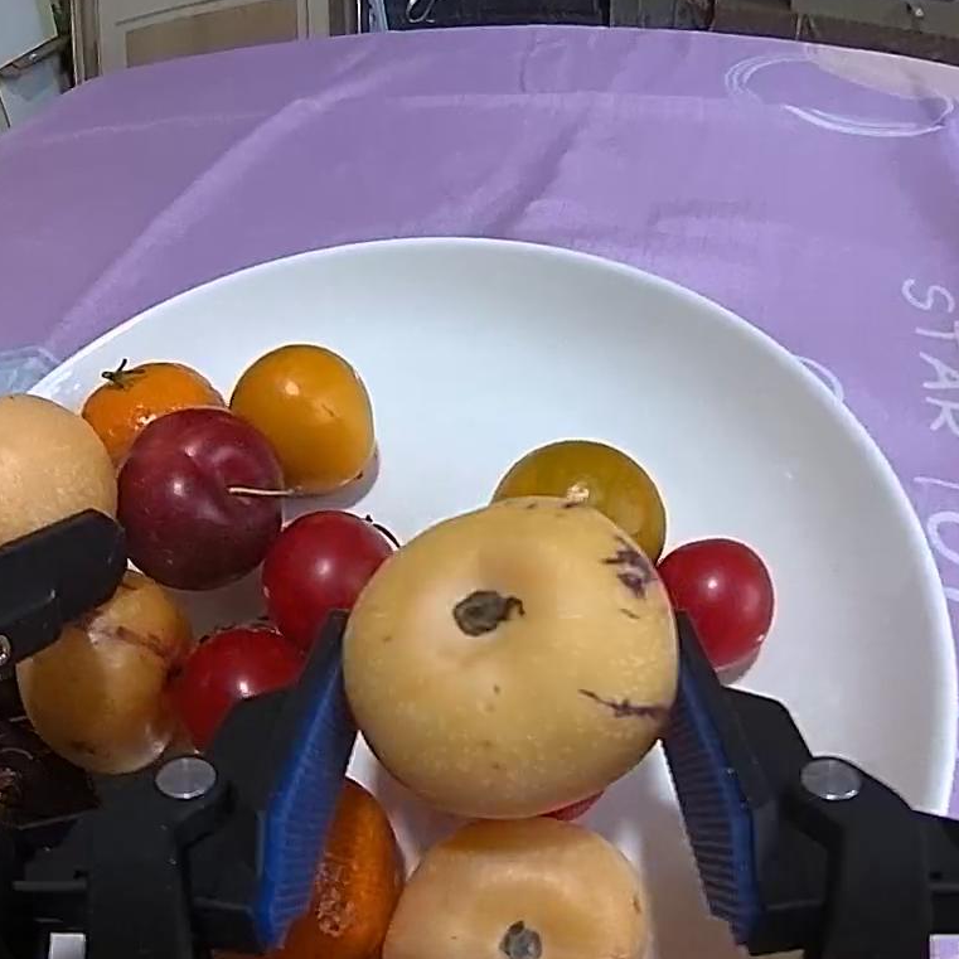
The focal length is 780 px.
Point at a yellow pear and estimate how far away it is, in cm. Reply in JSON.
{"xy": [512, 658], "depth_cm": 9.0}
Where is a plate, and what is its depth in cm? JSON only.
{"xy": [833, 419], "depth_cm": 17.0}
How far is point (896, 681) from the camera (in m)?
0.13
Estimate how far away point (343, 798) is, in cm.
11.2
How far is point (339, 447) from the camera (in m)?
0.19
